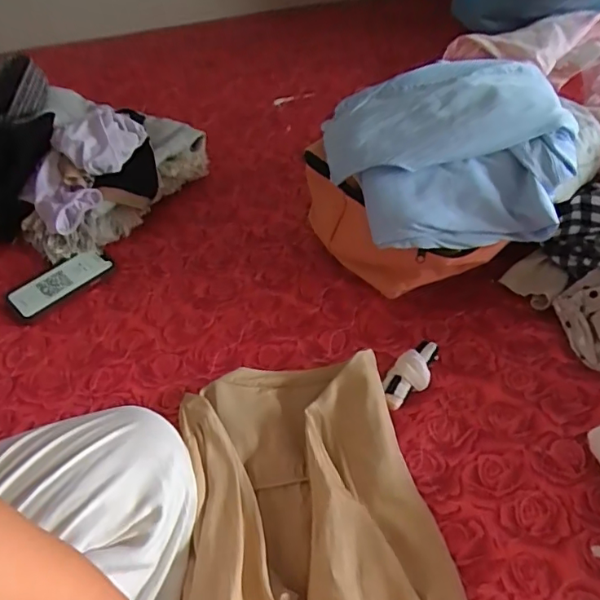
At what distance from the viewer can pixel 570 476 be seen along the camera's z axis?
50.8 centimetres

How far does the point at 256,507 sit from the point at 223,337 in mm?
227

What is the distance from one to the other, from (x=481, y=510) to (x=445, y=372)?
0.156 m

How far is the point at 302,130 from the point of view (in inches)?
41.53

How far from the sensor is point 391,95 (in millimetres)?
666

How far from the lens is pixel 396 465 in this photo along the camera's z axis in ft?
1.650

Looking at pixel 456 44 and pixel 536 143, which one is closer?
pixel 536 143

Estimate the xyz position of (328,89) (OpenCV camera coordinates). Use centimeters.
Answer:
(6.0, -43.7, 107.4)

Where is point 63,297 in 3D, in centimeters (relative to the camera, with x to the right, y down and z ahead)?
(-32.8, -0.3, 72.0)

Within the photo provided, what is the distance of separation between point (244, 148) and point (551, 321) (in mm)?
616

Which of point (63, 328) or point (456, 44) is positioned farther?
point (456, 44)

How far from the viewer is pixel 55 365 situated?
655 millimetres

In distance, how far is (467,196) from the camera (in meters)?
0.593

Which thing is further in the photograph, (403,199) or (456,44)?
(456,44)

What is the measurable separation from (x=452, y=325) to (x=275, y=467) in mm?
277

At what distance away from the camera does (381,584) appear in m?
0.434

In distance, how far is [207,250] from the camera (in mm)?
776

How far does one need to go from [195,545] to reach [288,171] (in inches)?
24.96

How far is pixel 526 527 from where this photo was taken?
18.98 inches

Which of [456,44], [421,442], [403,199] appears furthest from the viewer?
[456,44]

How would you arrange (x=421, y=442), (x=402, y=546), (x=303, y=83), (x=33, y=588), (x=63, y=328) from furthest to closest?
(x=303, y=83)
(x=63, y=328)
(x=421, y=442)
(x=402, y=546)
(x=33, y=588)

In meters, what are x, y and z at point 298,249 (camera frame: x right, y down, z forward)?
(-0.002, -0.075, 0.771)

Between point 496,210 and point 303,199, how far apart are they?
1.136 feet
